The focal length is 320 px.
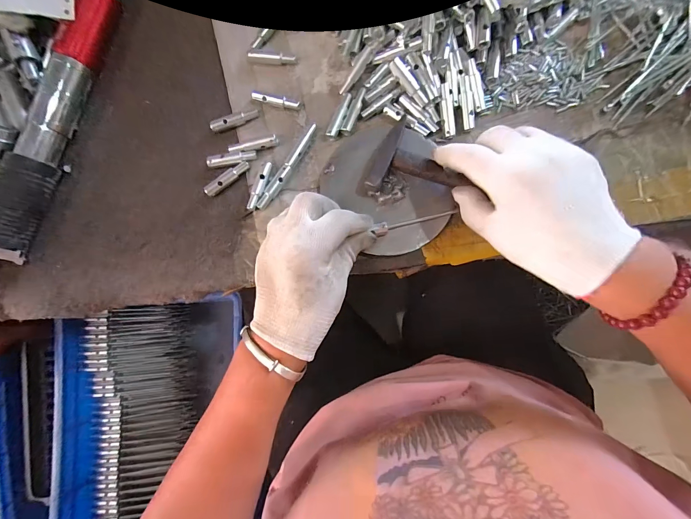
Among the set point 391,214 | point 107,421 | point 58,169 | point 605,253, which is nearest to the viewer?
point 605,253

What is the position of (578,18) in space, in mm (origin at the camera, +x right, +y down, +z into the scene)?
(234, -241, 320)

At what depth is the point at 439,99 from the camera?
12.28 inches

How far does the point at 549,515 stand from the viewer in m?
0.179

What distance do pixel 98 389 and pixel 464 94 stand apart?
0.664 metres

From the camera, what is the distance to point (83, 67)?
0.338 metres

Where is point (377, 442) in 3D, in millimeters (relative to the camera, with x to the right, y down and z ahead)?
(26, 149, 261)

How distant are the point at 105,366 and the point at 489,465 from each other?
57.5 cm

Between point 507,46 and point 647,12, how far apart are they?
0.408ft

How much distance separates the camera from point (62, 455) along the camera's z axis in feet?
1.584

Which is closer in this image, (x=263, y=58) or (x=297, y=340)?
(x=297, y=340)

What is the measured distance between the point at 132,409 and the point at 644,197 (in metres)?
0.748

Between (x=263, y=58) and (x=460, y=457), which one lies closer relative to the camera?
(x=460, y=457)

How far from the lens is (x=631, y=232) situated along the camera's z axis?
0.706ft

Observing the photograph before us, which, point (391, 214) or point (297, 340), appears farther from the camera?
point (391, 214)

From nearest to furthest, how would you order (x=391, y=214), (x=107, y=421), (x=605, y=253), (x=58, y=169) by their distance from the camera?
(x=605, y=253) → (x=391, y=214) → (x=58, y=169) → (x=107, y=421)

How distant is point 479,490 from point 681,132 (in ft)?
1.200

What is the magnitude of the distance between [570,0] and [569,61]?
60mm

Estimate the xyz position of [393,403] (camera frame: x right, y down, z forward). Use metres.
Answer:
(0.051, 0.151, 0.335)

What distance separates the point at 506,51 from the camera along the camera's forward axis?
32.1cm

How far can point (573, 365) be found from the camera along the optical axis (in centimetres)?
43.8

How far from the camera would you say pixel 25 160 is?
0.321m

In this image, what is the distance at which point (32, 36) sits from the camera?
12.74 inches
